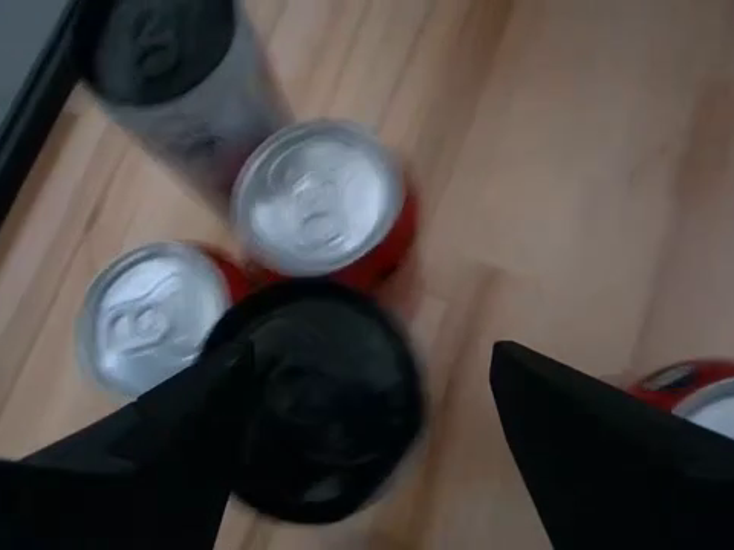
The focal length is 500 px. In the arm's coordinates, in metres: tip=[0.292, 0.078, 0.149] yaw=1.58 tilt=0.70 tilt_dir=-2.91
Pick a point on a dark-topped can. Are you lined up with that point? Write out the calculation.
Dark-topped can: pixel (170, 58)
Where the gripper would land, going straight down: (377, 365)
Offset right in the image ≈ -0.056 m
Offset up in the image ≈ 0.090 m
Image right, in the arm's axes = (cos(yaw), sin(yaw)) = (cos(1.58), sin(1.58)) = (-0.009, 1.000)
Image up, in the arm's axes = (-sin(yaw), cos(yaw)) = (-1.000, -0.009)
Move = offset right × image right + offset up × image up = -0.056 × (-0.009, 1.000) + 0.090 × (-1.000, -0.009) = (-0.089, -0.057) m
Target = tip + move = (0.292, 0.078) + (-0.089, -0.057) = (0.203, 0.021) m
Length of the move = √((-0.089)² + (-0.057)²) = 0.106 m
Lined up (within 0.02 m)? 0.106 ≥ 0.02, so no
